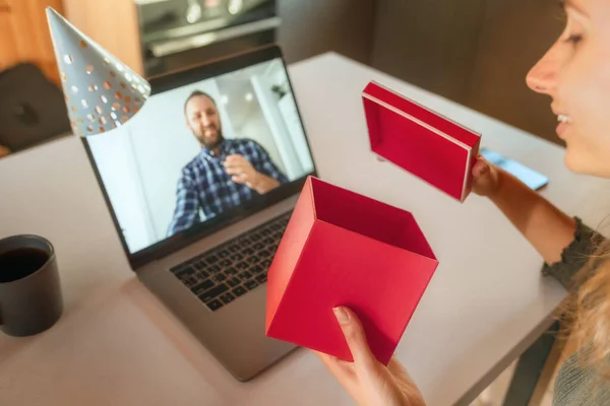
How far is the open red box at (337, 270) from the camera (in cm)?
51.6
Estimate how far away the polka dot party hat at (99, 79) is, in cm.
44.7
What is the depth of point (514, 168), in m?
0.96
